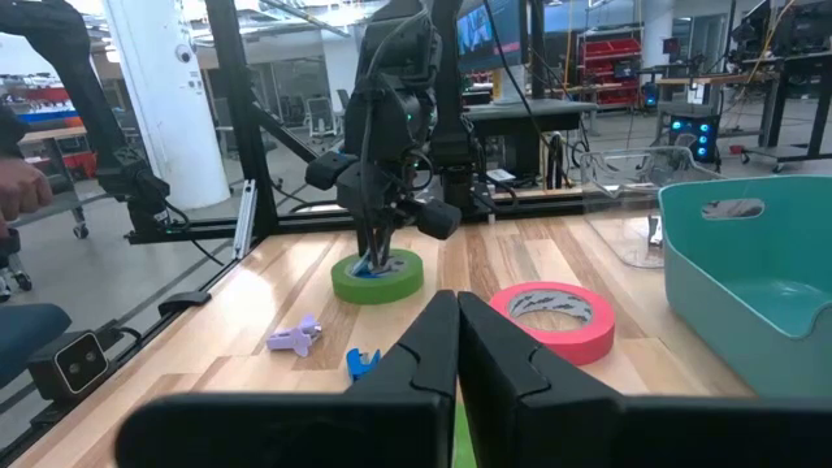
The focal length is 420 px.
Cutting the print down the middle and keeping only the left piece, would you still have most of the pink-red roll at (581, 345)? no
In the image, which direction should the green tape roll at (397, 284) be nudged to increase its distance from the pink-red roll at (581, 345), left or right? left
